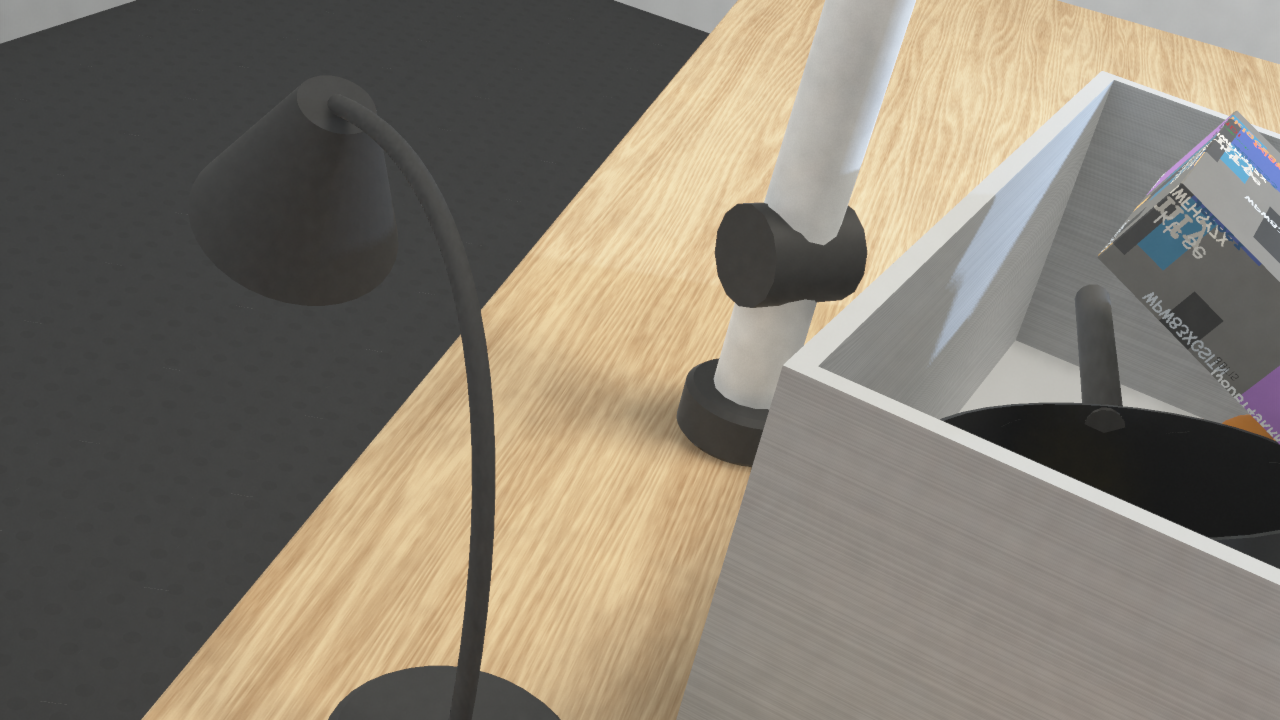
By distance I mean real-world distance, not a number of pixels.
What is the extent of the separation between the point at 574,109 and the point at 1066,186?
104.13 inches

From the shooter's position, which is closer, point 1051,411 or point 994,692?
point 994,692

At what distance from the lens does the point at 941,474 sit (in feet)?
2.265

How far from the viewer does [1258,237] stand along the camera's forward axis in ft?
2.721

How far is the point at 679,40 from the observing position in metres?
4.342

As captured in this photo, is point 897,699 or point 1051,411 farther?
point 1051,411

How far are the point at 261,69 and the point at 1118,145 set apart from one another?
8.769ft

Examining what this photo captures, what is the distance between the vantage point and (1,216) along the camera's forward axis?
109.32 inches

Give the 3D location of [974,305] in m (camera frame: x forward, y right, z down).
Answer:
(1.033, 0.208, -0.034)

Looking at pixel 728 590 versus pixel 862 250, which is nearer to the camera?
pixel 728 590

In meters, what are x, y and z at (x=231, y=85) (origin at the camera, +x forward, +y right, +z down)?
(3.456, -0.848, -0.570)

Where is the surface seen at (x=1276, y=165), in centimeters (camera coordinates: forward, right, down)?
(92.8, 35.5, -10.8)

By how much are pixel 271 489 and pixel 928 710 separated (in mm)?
1678

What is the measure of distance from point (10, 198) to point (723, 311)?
78.00 inches

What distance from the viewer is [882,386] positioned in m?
0.867

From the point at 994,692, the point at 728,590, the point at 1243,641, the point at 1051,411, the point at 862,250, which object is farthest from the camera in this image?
the point at 862,250

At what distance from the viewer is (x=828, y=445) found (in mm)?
710

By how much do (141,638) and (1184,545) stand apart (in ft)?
5.168

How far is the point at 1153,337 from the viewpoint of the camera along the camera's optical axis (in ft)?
4.063

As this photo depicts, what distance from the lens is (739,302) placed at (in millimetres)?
1009

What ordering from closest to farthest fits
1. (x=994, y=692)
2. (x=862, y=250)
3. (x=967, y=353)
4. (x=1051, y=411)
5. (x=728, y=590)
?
1. (x=994, y=692)
2. (x=728, y=590)
3. (x=1051, y=411)
4. (x=862, y=250)
5. (x=967, y=353)

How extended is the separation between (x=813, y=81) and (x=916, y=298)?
0.165 meters

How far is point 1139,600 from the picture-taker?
66.9 cm
